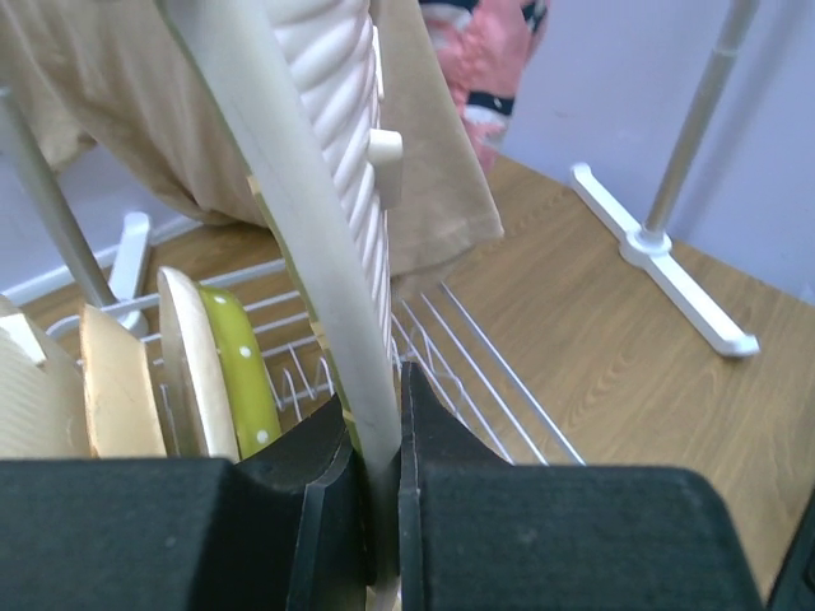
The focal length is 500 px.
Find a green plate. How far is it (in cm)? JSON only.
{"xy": [256, 420], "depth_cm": 26.5}
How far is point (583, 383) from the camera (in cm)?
50.7
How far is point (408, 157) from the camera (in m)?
0.314
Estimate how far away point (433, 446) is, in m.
0.085
